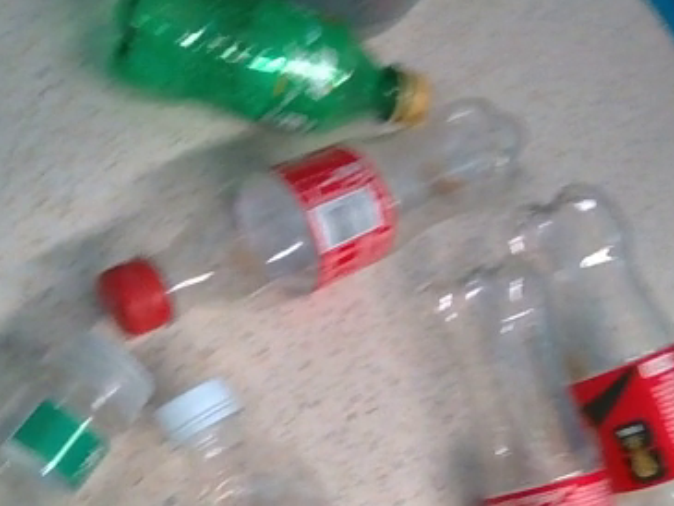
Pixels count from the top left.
the surface at x=111, y=191 z distance from camera - 34 cm.
farther from viewpoint the surface at x=109, y=355 vs the green bottle at x=246, y=48 - The green bottle at x=246, y=48.
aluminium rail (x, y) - No aluminium rail visible.
